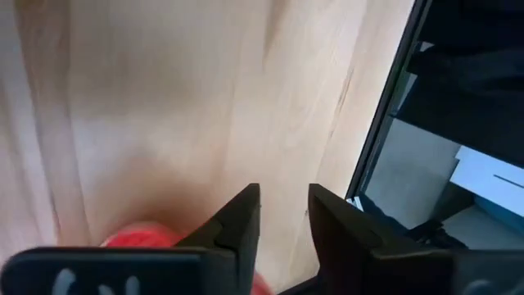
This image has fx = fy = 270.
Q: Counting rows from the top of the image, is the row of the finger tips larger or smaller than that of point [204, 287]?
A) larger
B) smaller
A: B)
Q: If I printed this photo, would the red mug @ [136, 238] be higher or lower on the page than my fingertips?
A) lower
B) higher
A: A)
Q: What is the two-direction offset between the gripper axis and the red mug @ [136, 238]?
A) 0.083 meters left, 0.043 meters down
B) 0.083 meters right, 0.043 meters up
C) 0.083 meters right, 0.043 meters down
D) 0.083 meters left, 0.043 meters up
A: A)
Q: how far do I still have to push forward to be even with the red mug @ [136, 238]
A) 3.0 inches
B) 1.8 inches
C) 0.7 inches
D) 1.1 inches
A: D)
